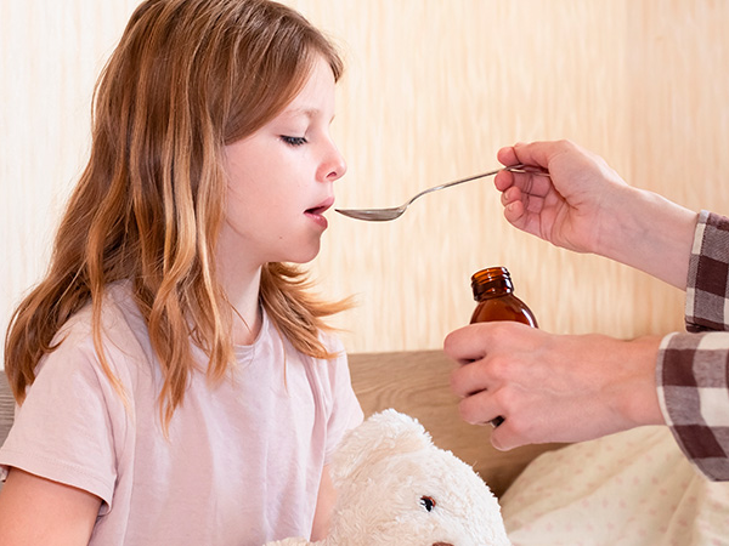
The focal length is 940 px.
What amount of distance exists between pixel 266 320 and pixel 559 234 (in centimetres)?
36

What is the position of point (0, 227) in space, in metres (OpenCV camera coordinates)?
(-0.48, -0.06, 1.23)

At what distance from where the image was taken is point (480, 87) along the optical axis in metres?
1.91

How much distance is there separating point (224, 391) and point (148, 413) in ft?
0.35

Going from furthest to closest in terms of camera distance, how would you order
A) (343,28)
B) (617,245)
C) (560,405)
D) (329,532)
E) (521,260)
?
(521,260) > (343,28) > (617,245) > (329,532) > (560,405)

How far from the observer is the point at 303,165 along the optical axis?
1.04 metres

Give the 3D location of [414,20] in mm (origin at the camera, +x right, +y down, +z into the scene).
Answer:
(94, -478, 1791)

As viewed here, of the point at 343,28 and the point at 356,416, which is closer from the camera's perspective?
the point at 356,416

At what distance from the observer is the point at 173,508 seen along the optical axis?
0.97 metres

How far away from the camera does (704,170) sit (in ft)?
6.88

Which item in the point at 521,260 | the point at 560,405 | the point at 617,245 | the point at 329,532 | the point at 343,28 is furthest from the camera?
the point at 521,260

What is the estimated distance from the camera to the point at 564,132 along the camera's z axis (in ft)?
6.65

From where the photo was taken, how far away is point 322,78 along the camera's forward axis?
109cm

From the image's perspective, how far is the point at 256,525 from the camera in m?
1.02

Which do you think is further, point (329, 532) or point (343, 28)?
point (343, 28)

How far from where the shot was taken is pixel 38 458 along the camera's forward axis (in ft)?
2.80

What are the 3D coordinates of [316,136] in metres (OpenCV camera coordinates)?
(-0.05, -0.15, 1.07)

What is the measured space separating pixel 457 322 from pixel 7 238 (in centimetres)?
93

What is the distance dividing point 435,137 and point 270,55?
818mm

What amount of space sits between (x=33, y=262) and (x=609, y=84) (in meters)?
1.35

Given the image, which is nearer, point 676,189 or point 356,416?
point 356,416

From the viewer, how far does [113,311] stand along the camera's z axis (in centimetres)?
100

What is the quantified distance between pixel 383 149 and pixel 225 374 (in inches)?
31.0
